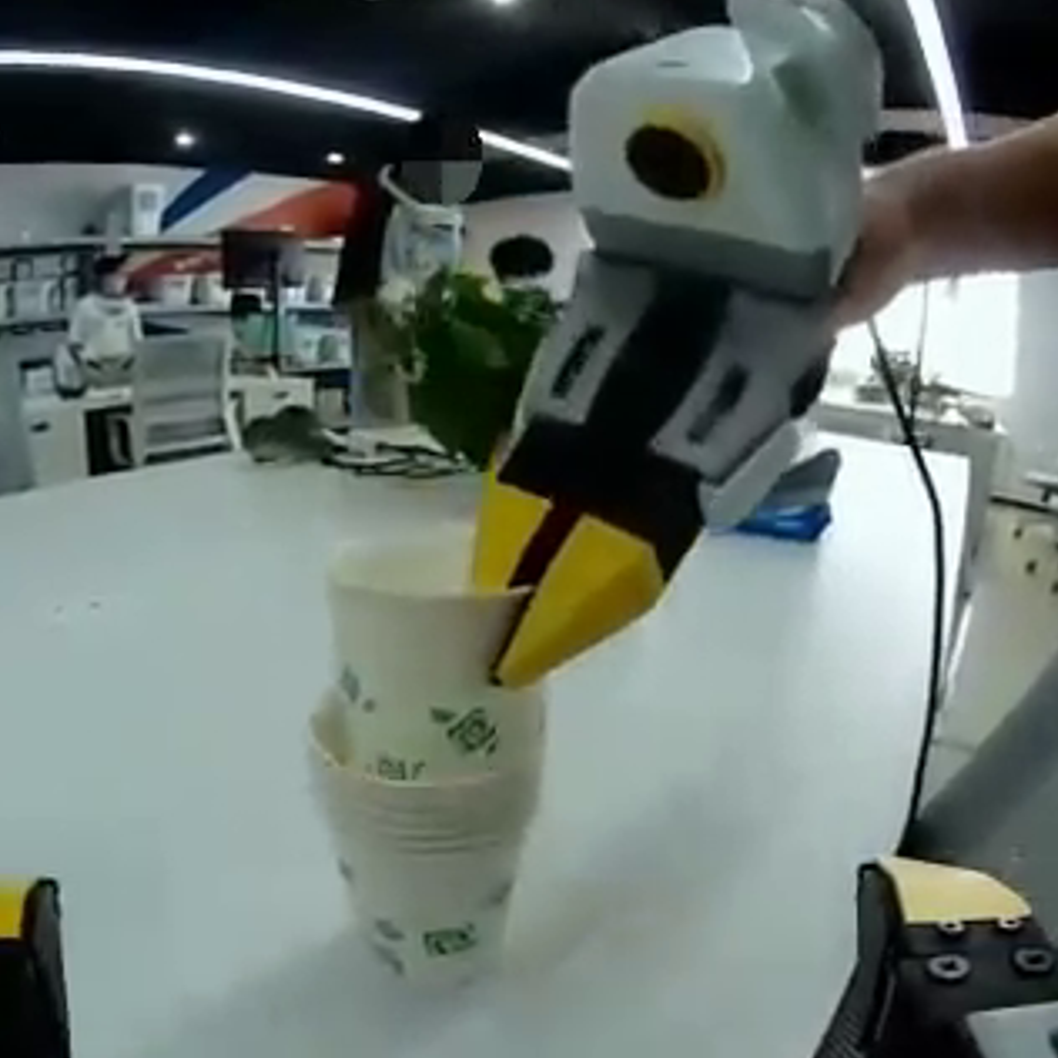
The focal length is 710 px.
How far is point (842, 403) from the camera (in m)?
3.300
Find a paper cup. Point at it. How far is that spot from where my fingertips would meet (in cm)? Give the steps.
Where the fingertips would meet: at (442, 823), depth: about 12.4 cm
Paper cup: at (416, 637), depth: about 17.1 cm
Ahead = object depth - fingertip depth = 17.1 - 12.4 = 4.7 cm
Right of the fingertips: about -0.7 cm
Down from the fingertips: about -2.9 cm
Total distance = sqrt(ahead^2 + right^2 + down^2) = sqrt(4.7^2 + (-0.7)^2 + (-2.9)^2) = 5.6 cm
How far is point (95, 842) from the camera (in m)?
0.286
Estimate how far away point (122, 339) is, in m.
3.742
